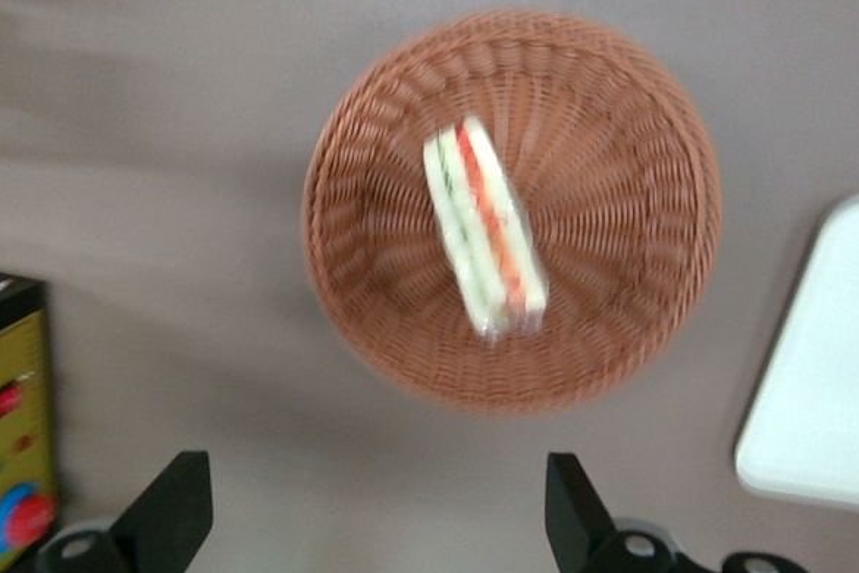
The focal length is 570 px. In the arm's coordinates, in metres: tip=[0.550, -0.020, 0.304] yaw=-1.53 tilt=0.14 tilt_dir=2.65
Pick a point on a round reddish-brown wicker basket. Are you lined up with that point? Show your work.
Round reddish-brown wicker basket: at (611, 212)
Going straight down, the gripper lands at: (434, 236)
Error right in the picture ≈ 0.135 m
Error up in the picture ≈ 0.019 m
Picture right, in the arm's axes = (cos(yaw), sin(yaw)) = (cos(-1.53), sin(-1.53)) = (0.041, -0.999)
Picture up, in the arm's axes = (-sin(yaw), cos(yaw)) = (0.999, 0.041)
Move = error right × picture right + error up × picture up = 0.135 × (0.041, -0.999) + 0.019 × (0.999, 0.041) = (0.025, -0.134) m
Target = tip + move = (0.550, -0.020) + (0.025, -0.134) = (0.575, -0.154) m
Distance to move = √(0.025² + (-0.134)²) = 0.136 m
Lined up (within 0.02 m)? 0.136 ≥ 0.02, so no
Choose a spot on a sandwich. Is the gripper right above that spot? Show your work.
Sandwich: at (483, 226)
Going straight down, the gripper lands at: (434, 236)
Error right in the picture ≈ 0.036 m
Error up in the picture ≈ 0.024 m
Picture right, in the arm's axes = (cos(yaw), sin(yaw)) = (cos(-1.53), sin(-1.53)) = (0.041, -0.999)
Picture up, in the arm's axes = (-sin(yaw), cos(yaw)) = (0.999, 0.041)
Move = error right × picture right + error up × picture up = 0.036 × (0.041, -0.999) + 0.024 × (0.999, 0.041) = (0.025, -0.035) m
Target = tip + move = (0.550, -0.020) + (0.025, -0.035) = (0.575, -0.055) m
Distance to move = √(0.025² + (-0.035)²) = 0.043 m
Lined up (within 0.02 m)? 0.043 ≥ 0.02, so no
